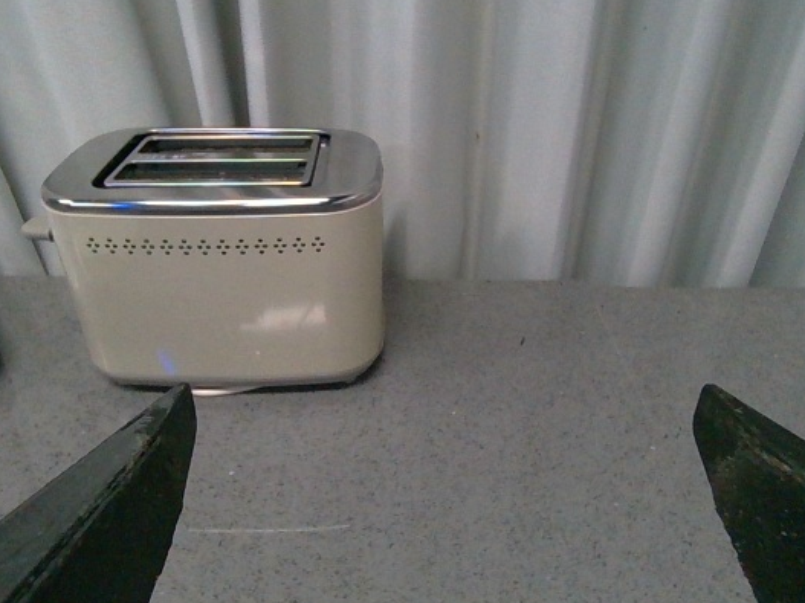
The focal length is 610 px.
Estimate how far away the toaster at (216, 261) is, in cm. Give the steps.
Actual size: about 23.7 cm
Opposite edges: (61, 261), (381, 261)
Apparent size = 381 - 61 = 320 px
Distance = focal length * actual size / apparent size = 610 * 23.7 / 320 = 45.2 cm
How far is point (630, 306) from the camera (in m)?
0.629
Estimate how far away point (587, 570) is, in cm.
37.3
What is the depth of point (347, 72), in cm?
61.8
